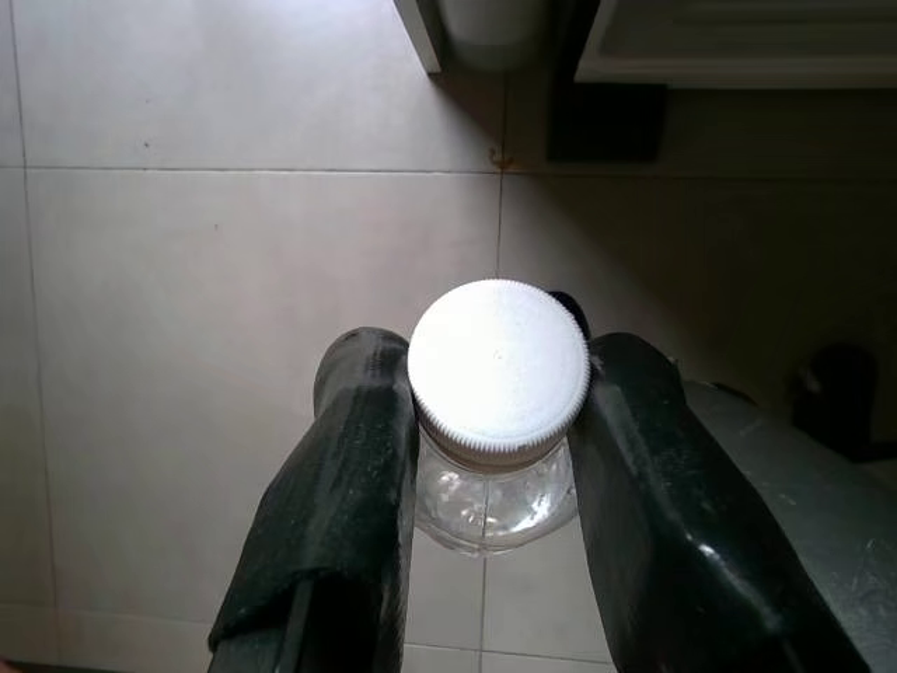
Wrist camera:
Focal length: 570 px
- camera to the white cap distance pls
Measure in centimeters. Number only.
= 8
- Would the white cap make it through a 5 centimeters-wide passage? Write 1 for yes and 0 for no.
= 1
